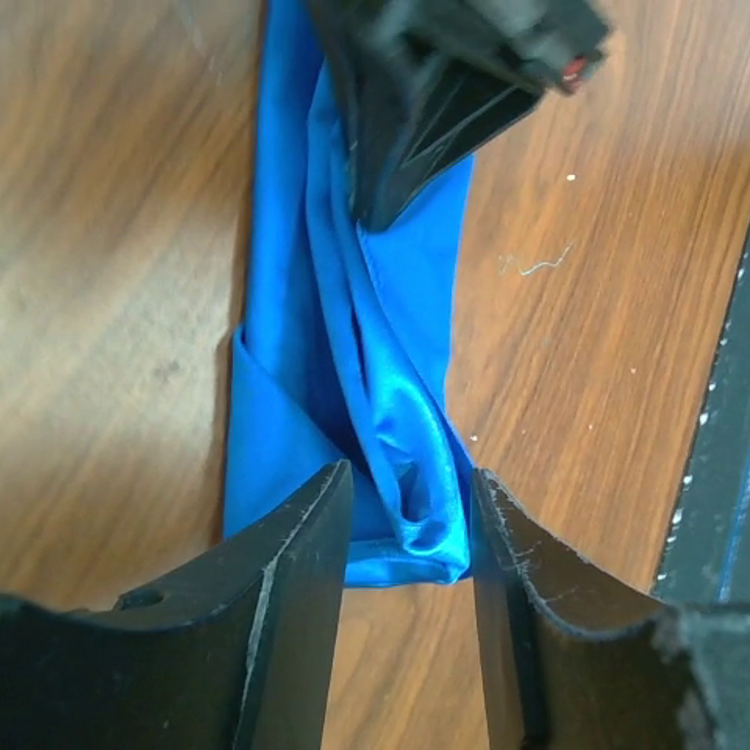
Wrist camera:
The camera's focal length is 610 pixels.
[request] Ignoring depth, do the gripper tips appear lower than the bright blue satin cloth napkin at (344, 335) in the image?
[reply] yes
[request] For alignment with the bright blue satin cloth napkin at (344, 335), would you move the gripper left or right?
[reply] left
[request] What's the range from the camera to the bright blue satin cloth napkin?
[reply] about 202 millimeters
